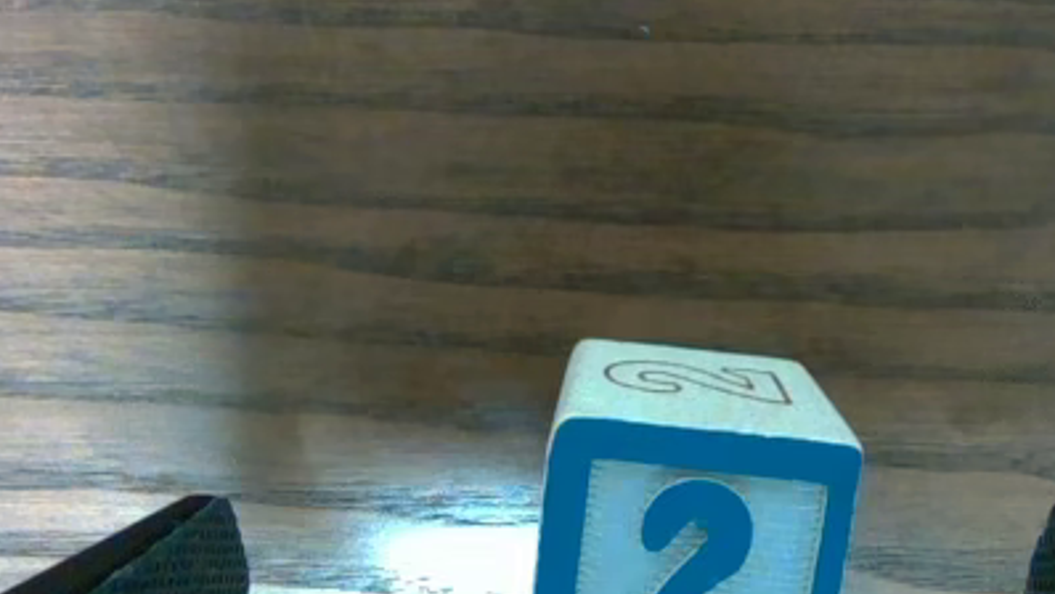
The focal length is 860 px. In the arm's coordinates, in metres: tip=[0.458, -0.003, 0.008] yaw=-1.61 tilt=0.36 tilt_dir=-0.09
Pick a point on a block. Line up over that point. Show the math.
Block: at (703, 452)
Spot straight below the gripper: (620, 547)
Gap right in the image ≈ 0.007 m
Gap up in the image ≈ 0.016 m
Image right, in the arm's axes = (cos(yaw), sin(yaw)) = (cos(-1.61), sin(-1.61)) = (-0.039, -0.999)
Image up, in the arm's axes = (-sin(yaw), cos(yaw)) = (0.999, -0.039)
Move = gap right * image right + gap up * image up = 0.007 * (-0.039, -0.999) + 0.016 * (0.999, -0.039) = (0.016, -0.008) m
New position = tip + move = (0.458, -0.003) + (0.016, -0.008) = (0.474, -0.011) m
Distance to move = sqrt(0.016^2 + (-0.008)^2) = 0.018 m
Lined up before moving (within 0.02 m)? 0.018 < 0.02, so yes
